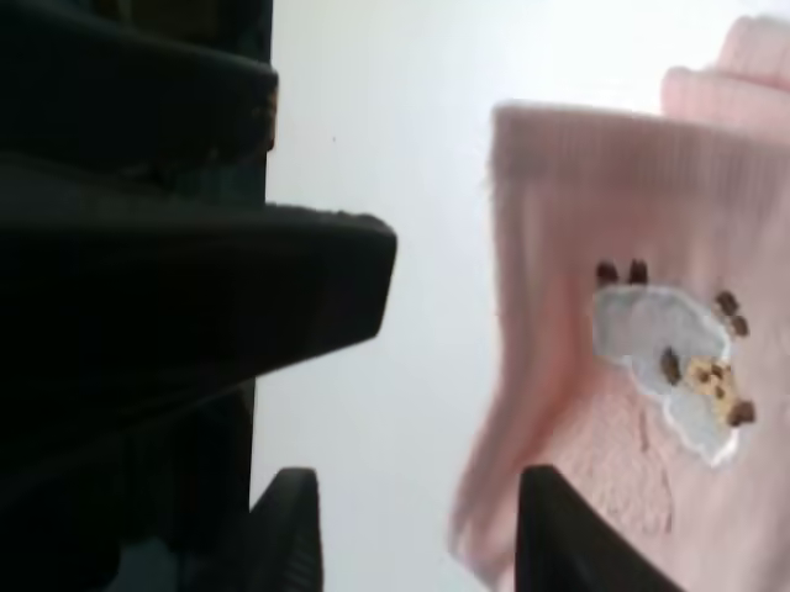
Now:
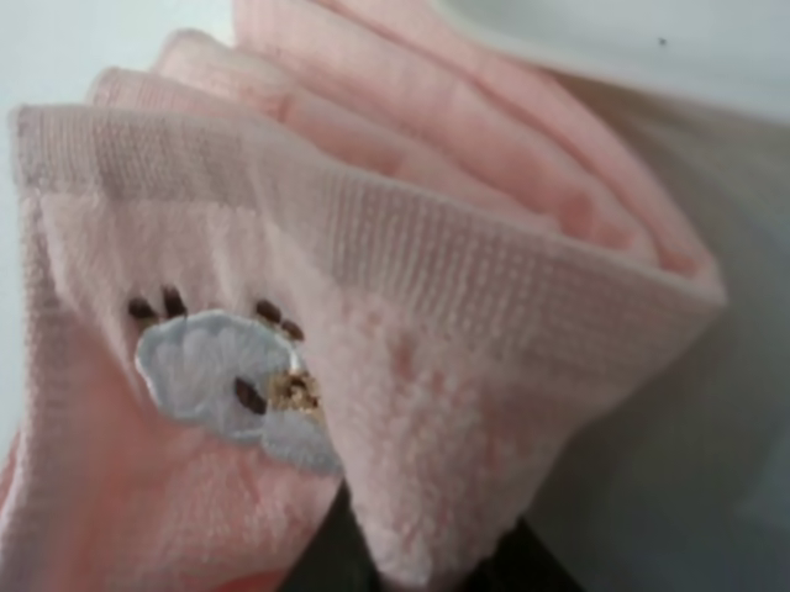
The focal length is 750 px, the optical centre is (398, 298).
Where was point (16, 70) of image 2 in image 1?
[420, 156]
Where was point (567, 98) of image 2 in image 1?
out of view
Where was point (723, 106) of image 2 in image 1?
out of view
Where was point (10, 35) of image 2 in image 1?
[413, 128]
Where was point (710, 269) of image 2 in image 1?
out of view
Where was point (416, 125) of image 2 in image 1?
out of view
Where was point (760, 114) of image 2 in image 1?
out of view
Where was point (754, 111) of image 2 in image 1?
out of view
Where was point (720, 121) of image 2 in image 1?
out of view
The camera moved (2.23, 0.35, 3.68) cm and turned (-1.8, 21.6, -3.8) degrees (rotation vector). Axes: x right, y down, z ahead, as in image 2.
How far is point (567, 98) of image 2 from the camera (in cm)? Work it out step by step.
In image 1: out of view, so can't triangulate
Estimated depth ≈ 10.8 cm
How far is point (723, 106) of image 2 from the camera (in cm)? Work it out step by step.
In image 1: out of view, so can't triangulate
Estimated depth ≈ 9.7 cm
